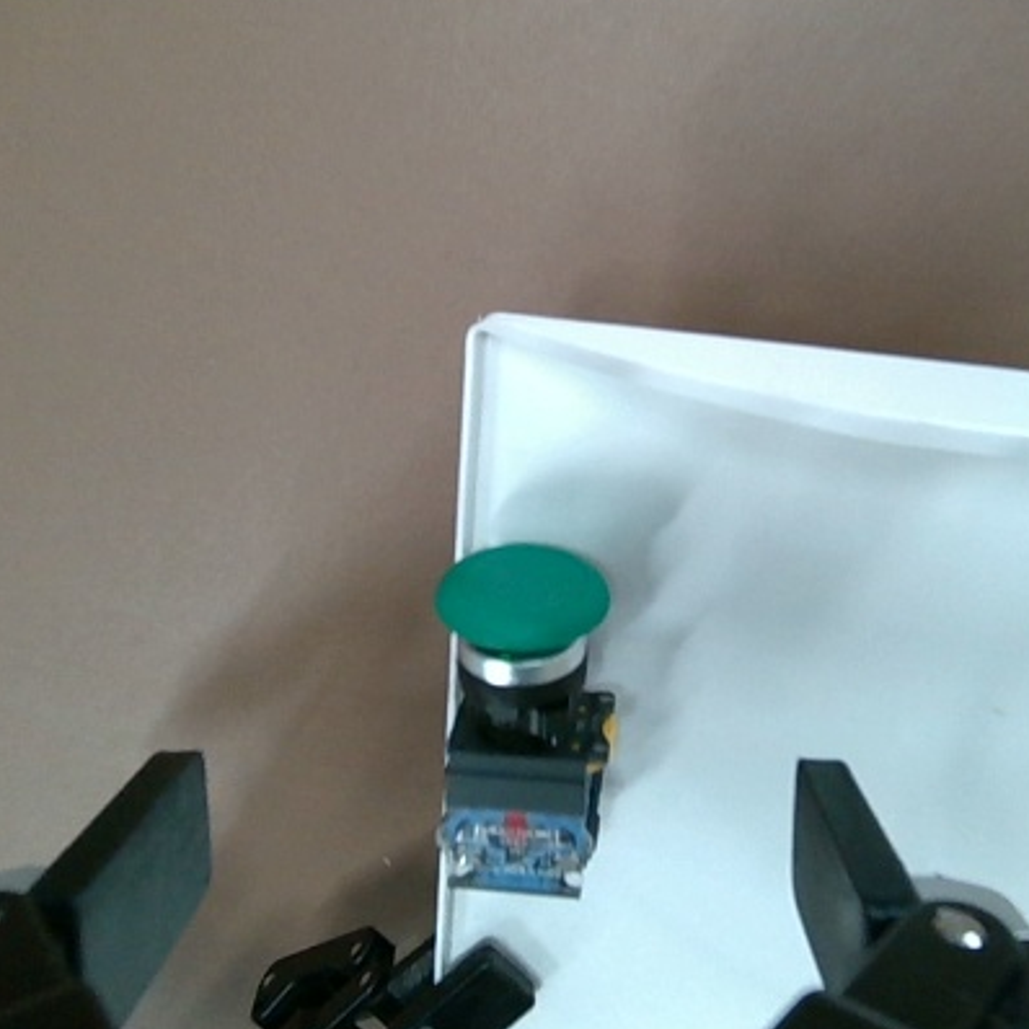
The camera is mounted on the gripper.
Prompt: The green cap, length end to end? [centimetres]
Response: Around 4.2 centimeters

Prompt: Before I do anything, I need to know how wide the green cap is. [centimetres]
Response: Around 2.8 centimeters

